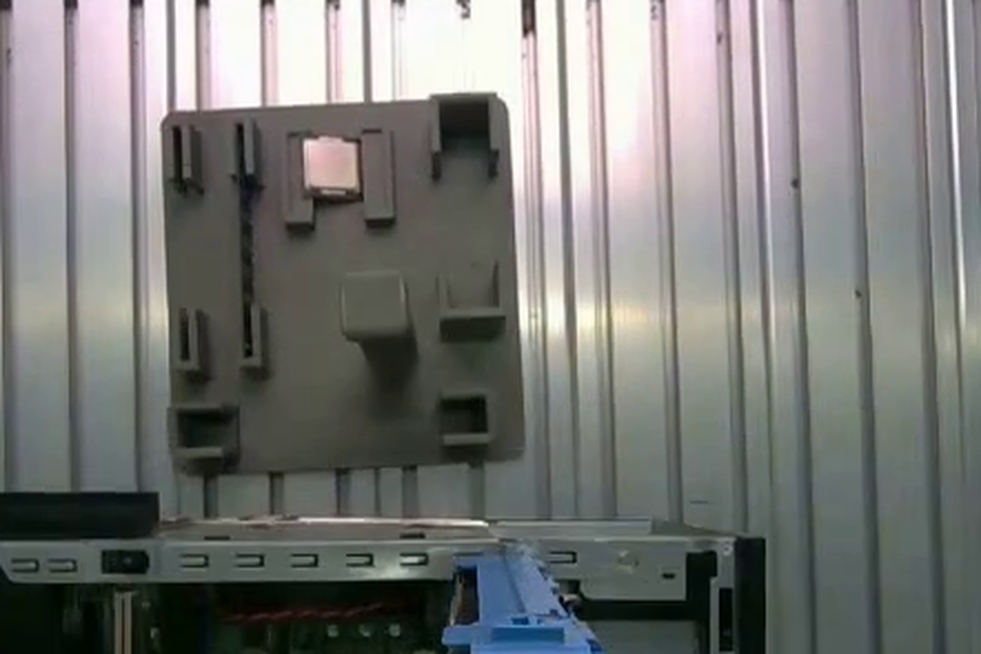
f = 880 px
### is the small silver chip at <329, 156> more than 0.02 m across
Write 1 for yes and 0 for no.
1

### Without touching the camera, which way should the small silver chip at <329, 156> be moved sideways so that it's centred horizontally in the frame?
Right.

